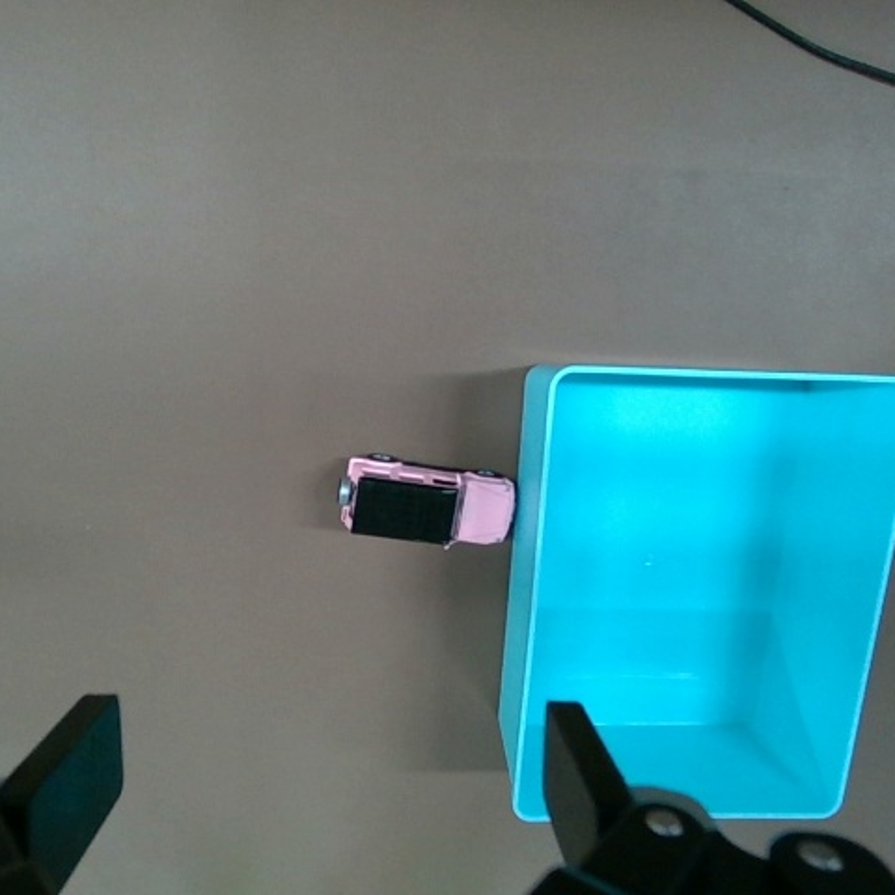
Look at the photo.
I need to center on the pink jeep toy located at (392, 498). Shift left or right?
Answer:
right
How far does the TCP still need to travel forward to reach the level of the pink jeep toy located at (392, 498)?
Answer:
34.5 cm
